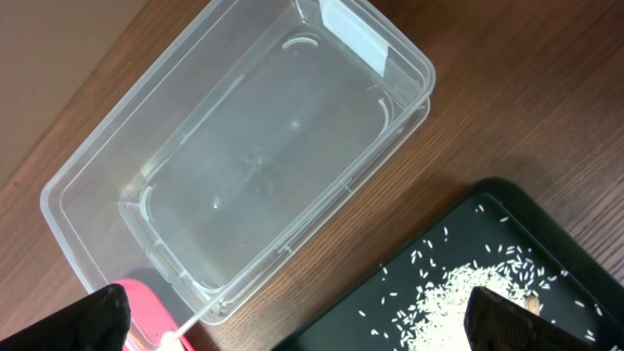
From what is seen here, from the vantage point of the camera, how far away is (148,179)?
39.4 cm

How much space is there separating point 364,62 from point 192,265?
0.276m

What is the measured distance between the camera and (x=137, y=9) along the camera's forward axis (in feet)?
1.387

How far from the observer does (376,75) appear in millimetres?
342

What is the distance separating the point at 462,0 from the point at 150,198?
1.276ft

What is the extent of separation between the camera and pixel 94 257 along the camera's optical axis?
0.301 meters

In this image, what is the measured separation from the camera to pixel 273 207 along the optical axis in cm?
36.3

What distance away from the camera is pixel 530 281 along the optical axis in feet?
1.003

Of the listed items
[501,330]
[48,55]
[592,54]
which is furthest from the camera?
[48,55]

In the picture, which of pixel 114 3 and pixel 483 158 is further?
pixel 114 3

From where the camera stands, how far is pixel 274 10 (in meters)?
0.348

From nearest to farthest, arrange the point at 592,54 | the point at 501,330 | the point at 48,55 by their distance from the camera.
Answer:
1. the point at 501,330
2. the point at 592,54
3. the point at 48,55

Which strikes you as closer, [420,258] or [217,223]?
[420,258]

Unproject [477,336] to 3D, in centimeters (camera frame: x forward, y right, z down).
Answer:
(9.2, 4.2, 4.1)

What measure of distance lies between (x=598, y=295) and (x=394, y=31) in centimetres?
26.7

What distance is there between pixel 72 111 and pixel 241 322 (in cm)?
34.3

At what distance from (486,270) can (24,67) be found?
0.528 m

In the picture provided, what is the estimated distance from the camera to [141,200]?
1.286 ft

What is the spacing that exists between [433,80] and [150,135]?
0.907 ft

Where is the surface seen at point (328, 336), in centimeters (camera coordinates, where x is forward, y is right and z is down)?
(33.4, 1.6, 15.3)

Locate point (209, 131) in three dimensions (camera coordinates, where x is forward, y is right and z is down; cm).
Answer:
(38.7, -11.4, -4.9)

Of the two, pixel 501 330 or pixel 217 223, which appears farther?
pixel 217 223

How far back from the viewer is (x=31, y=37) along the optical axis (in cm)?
36.9
